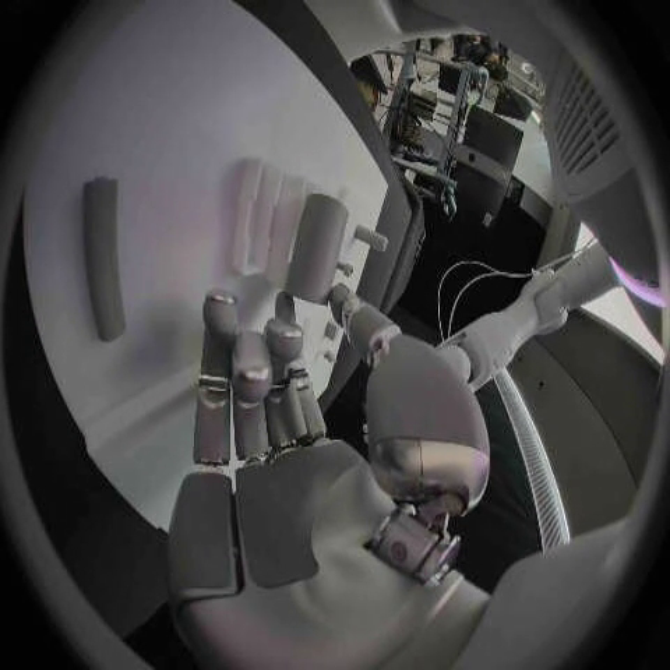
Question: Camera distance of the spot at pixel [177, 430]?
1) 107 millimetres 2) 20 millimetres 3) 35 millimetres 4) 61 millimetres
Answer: 1

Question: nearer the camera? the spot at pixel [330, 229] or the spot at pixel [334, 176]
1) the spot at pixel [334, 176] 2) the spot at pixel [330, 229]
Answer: 2

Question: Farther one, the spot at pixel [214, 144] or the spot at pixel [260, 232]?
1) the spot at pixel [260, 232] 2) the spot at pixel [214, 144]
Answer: 1

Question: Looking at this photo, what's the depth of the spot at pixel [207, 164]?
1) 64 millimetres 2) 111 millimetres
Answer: 1

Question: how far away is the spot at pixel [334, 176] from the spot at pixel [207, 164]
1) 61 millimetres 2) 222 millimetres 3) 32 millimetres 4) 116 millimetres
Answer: 4

